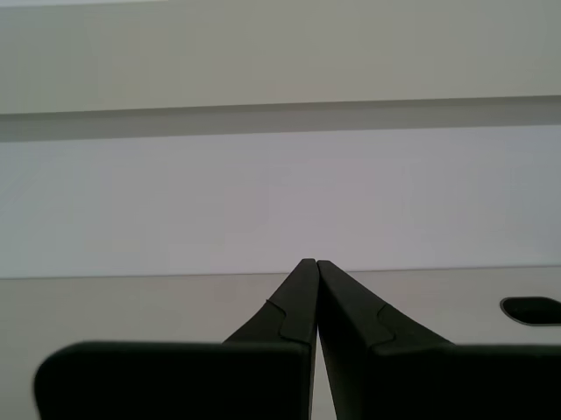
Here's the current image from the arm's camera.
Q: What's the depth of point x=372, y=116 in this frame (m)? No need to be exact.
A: approx. 0.48 m
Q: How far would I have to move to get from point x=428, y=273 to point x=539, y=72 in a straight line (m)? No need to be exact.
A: approx. 0.32 m
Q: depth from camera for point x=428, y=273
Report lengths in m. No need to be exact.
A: approx. 0.55 m
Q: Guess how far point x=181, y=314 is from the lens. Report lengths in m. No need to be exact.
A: approx. 0.49 m
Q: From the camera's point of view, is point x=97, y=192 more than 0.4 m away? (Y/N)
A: Y
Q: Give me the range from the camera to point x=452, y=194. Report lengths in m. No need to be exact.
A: approx. 0.51 m
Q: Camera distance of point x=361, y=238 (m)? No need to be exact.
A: approx. 0.54 m
